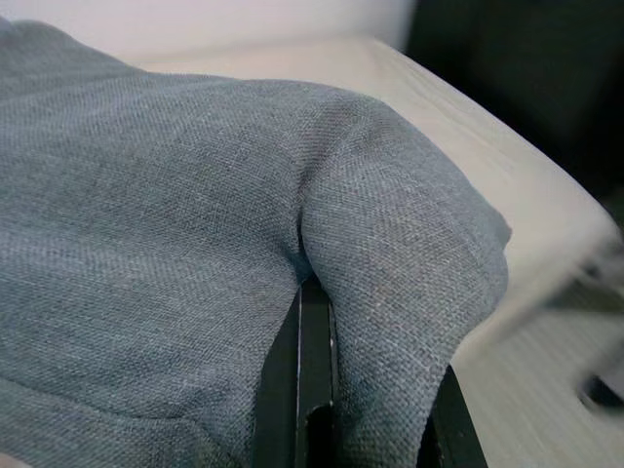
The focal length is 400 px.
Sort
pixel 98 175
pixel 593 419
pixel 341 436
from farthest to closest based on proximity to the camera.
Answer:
pixel 593 419 → pixel 98 175 → pixel 341 436

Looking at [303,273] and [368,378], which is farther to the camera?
[303,273]

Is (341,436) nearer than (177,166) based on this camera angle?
Yes

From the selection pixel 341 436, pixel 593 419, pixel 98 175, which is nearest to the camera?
pixel 341 436

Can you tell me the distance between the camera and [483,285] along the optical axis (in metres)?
0.08

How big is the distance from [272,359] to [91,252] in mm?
53

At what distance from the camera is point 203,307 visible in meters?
0.09

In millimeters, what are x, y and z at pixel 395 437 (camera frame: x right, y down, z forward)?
(13, 32, 61)

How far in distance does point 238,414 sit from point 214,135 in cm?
6.9

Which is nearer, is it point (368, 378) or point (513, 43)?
point (368, 378)

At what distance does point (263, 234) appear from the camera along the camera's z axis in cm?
10.4

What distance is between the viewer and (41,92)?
122 millimetres

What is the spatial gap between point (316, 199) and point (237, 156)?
0.082 ft

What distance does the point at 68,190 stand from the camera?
0.320 feet

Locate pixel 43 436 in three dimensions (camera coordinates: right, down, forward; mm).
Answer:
(-54, 42, 80)

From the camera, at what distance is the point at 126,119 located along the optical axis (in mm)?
106

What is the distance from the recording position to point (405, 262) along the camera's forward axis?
3.04 inches

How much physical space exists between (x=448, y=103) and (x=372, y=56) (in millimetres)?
242

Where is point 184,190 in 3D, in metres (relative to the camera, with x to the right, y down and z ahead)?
(-0.033, -0.010, 0.101)

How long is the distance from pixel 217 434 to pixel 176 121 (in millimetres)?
78

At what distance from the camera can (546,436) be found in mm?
786

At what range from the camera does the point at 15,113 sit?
11.2 cm

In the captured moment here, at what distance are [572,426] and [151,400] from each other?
98.4cm
